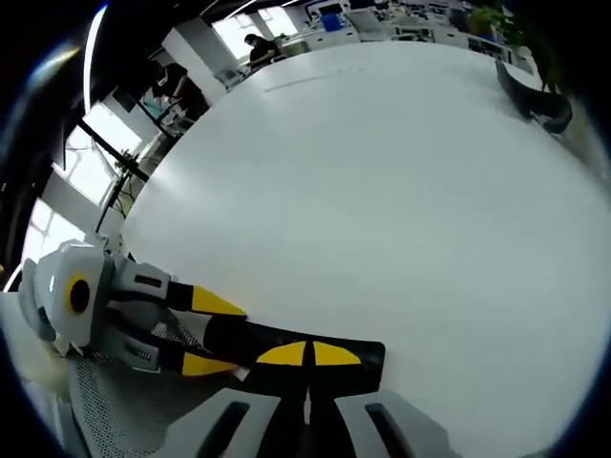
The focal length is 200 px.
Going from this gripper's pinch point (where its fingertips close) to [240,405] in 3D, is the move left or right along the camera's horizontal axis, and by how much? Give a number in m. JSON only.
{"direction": "left", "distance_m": 0.034}

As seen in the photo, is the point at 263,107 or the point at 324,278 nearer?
the point at 324,278

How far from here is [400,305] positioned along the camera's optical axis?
0.12 meters

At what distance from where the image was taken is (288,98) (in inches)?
14.18

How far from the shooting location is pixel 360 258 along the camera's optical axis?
5.99 inches

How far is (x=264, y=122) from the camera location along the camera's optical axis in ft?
1.10

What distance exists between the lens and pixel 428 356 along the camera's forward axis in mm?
101

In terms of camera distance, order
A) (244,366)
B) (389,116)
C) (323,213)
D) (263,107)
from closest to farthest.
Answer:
(244,366), (323,213), (389,116), (263,107)

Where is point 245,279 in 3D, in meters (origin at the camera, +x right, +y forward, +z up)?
(-0.059, 0.186, -0.032)

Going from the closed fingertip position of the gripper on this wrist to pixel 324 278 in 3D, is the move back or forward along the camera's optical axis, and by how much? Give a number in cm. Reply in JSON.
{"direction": "forward", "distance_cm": 2.9}

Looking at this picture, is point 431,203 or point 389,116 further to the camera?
point 389,116

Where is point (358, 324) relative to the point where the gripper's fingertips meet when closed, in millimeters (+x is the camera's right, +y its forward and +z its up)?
(25, 3, 0)

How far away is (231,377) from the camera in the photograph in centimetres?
13.7

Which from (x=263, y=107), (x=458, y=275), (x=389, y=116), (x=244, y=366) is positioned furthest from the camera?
(x=263, y=107)

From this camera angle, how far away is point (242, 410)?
5.0 centimetres

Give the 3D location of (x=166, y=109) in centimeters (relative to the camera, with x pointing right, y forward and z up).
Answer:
(-116.5, 106.3, 114.2)

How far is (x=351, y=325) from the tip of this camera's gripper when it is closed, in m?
0.02

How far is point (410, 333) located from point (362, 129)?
9.23 inches

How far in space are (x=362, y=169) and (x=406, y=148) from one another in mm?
59

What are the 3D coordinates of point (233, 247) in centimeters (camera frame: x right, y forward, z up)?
(-8.1, 21.1, -0.1)

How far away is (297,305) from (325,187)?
0.389 ft

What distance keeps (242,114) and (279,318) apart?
0.51m

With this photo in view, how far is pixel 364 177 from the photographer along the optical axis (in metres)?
0.18

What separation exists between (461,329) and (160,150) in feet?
7.29

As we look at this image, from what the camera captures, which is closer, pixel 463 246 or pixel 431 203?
pixel 463 246

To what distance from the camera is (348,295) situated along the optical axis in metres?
0.14

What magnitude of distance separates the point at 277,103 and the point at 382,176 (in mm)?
350
